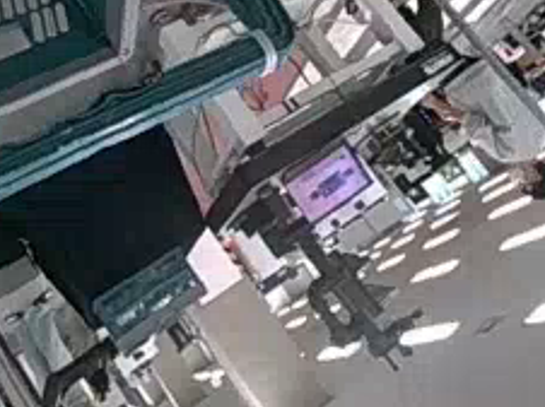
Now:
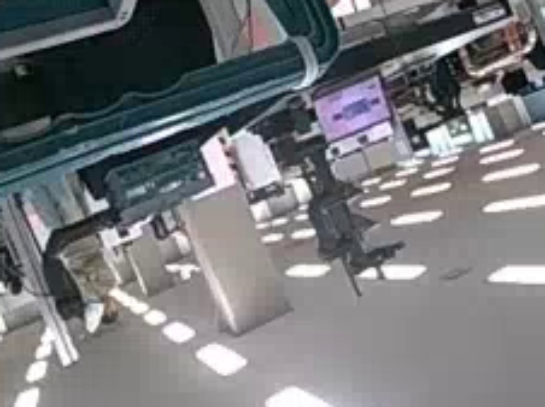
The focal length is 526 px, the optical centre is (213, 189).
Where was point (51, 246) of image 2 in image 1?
[49, 396]
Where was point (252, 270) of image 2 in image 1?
[281, 363]
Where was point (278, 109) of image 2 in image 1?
[250, 202]
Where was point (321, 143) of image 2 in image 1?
[306, 224]
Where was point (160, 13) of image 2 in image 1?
hidden
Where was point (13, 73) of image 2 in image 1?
out of view
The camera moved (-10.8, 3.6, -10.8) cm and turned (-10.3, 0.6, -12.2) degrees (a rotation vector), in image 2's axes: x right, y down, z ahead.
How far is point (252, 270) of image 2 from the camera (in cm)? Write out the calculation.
In image 1: (281, 363)
Lens distortion: small
Without the rotation = (281, 363) rotated by (10.3, -0.6, 12.2) degrees = (246, 273)
Disparity in x = 246 − 252 = -6 px, too small to triangulate
Depth ≈ 672.2 cm
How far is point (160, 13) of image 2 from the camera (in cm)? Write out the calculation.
In image 1: hidden, so can't triangulate
Depth ≈ 234.3 cm
